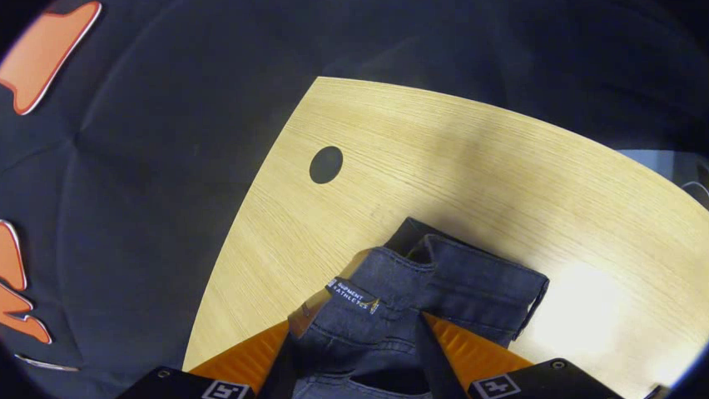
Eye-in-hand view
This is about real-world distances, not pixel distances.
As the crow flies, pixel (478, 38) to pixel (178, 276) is 33.7 inches.
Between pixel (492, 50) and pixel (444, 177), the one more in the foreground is pixel (444, 177).
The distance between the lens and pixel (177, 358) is 19.9 inches.
